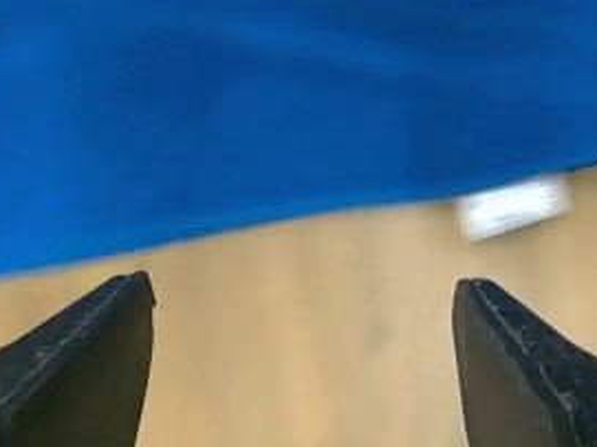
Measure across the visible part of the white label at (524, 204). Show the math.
Physical span ≈ 3.3 cm
Edges: (458, 221), (569, 194)
Apparent span = √((569 − 458)² + (221 − 194)²) = 114 px
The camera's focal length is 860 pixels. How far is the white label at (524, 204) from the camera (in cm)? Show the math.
Depth = focal length × physical span / apparent span = 860 × 3.3 / 114 = 24.9 cm
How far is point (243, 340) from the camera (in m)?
0.289
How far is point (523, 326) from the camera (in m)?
0.120
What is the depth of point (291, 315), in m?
0.282
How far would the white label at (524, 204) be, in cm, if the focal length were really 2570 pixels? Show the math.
Depth = focal length × physical span / apparent span = 2570 × 3.3 / 114 = 74.4 cm
